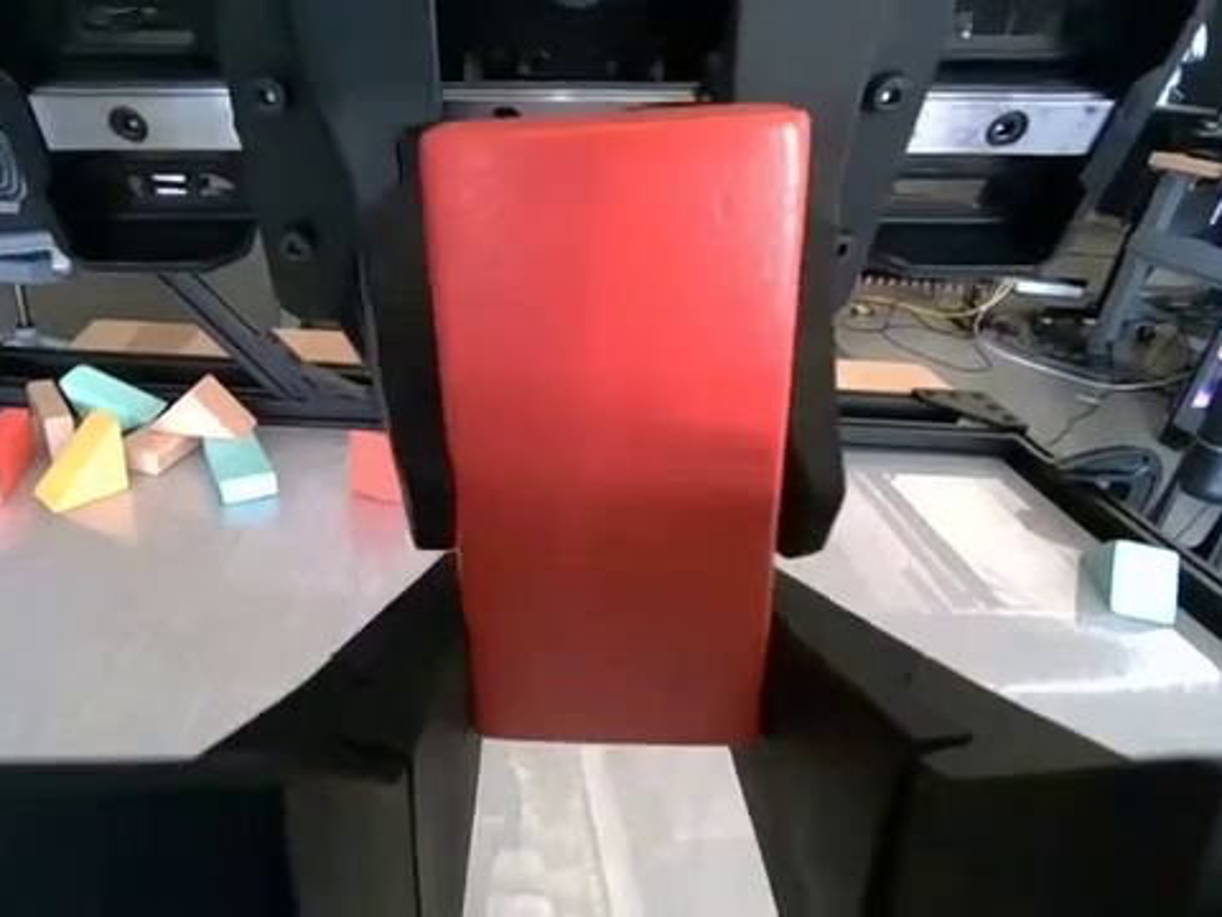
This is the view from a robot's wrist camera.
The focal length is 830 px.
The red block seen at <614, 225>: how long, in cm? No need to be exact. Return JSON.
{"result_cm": 6}
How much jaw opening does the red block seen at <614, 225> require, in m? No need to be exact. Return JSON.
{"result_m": 0.03}
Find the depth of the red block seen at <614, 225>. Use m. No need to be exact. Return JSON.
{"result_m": 0.07}
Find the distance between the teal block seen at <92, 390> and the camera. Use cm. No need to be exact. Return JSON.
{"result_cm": 50}
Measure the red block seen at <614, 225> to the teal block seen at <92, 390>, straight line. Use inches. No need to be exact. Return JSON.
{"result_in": 20}
